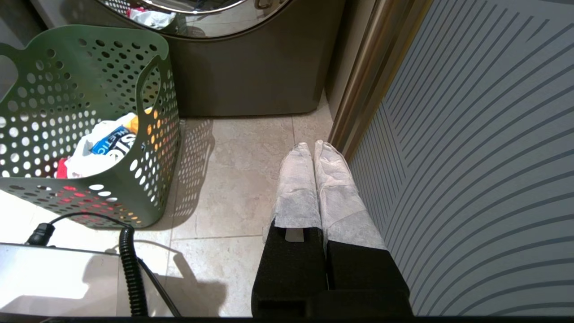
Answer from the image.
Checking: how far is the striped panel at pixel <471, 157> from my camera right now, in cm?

Depth: 23.7 centimeters.

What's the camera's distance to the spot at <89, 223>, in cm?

65.5 centimeters.

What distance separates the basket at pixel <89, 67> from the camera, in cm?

Approximately 69.9 centimeters.

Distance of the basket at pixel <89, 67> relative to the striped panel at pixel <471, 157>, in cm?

81.7 centimeters or so.

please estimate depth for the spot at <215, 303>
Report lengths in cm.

I'd estimate 61.9 centimeters.

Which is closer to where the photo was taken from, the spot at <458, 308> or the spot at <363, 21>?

The spot at <458, 308>, it seems.

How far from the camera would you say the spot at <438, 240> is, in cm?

Approximately 28.1 centimeters.

